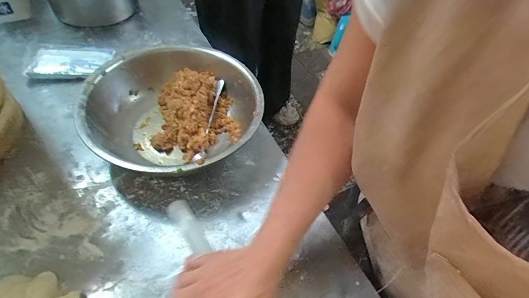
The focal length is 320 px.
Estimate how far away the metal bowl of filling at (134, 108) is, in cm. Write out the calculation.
Endpoints: (76, 109), (263, 109)
Actual size: about 30.4 cm
Size in pixels = 263 - 76 = 187 px
Distance from the camera = focal length * actual size / size in pixels = 320 * 30.4 / 187 = 52.0 cm
